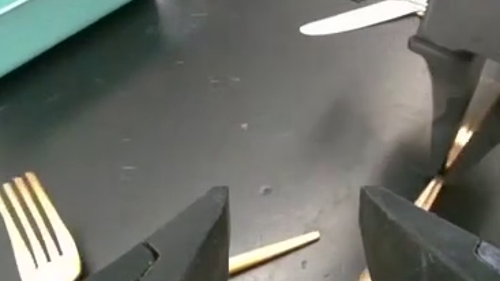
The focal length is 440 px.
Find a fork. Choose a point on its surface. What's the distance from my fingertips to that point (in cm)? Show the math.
Where the fingertips would meet: at (295, 207), depth: about 11.0 cm
Fork: at (49, 266), depth: about 21.2 cm
Ahead = object depth - fingertip depth = 21.2 - 11.0 = 10.2 cm
Right of the fingertips: about -10.9 cm
Down from the fingertips: about 4.7 cm
Straight-line distance = sqrt(ahead^2 + right^2 + down^2) = sqrt(10.2^2 + (-10.9)^2 + 4.7^2) = 15.7 cm
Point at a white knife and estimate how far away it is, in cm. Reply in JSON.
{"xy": [388, 10], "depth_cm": 32.1}
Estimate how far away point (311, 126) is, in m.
0.264
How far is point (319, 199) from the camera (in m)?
0.234
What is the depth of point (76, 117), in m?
0.279
